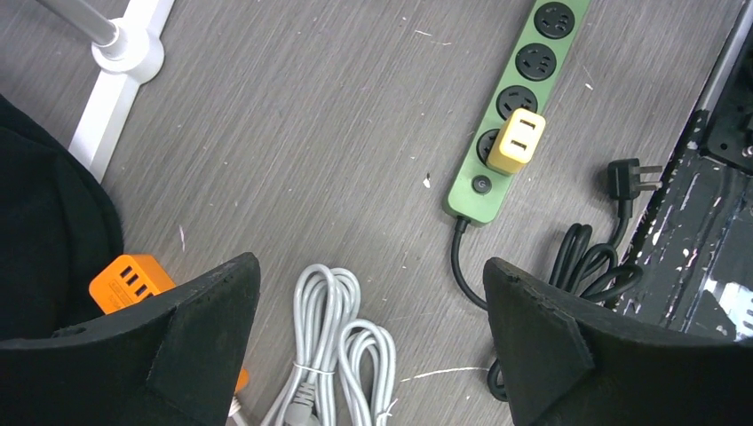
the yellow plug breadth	3 cm
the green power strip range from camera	33 cm
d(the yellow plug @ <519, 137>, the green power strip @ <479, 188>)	6 cm
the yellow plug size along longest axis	5 cm
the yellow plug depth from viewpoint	29 cm
